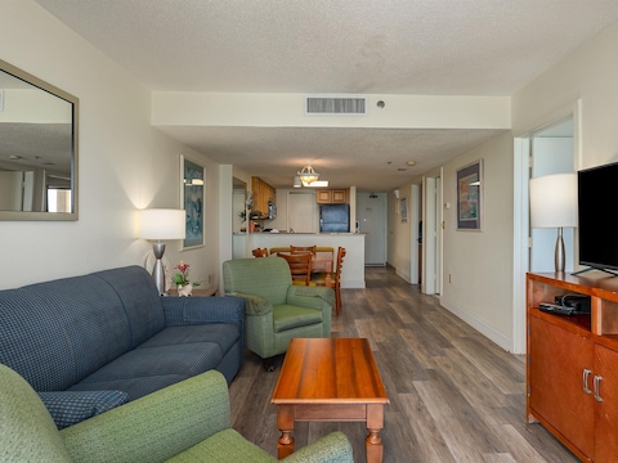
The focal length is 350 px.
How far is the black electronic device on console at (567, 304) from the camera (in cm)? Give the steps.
Edge pixels: (539, 304), (590, 304)
Actual span ≈ 28.6 cm
Span in pixels = 590 − 539 = 51 px
Depth = focal length × actual span ÷ span in pixels = 350 × 28.6 ÷ 51 = 196.3 cm
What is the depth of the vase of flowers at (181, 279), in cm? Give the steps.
Edge pixels: (180, 261), (187, 297)
Actual span ≈ 31.4 cm
Span in pixels = √((187 − 180)² + (297 − 261)²) = 37 px
Depth = focal length × actual span ÷ span in pixels = 350 × 31.4 ÷ 37 = 297.0 cm
